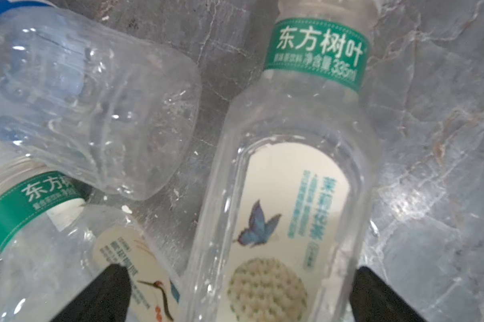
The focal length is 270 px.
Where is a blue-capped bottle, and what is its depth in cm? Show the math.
Pixel: (3, 63)
Edge pixels: (1, 140), (52, 5)
Size in pixels = √((52 - 1)² + (140 - 5)²) = 144 px
Actual size ≈ 5.4 cm
Depth = focal length · actual size / size in pixels = 270 · 5.4 / 144 = 10.1 cm
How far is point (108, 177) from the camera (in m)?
0.101
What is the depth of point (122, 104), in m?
0.095
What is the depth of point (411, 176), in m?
0.133
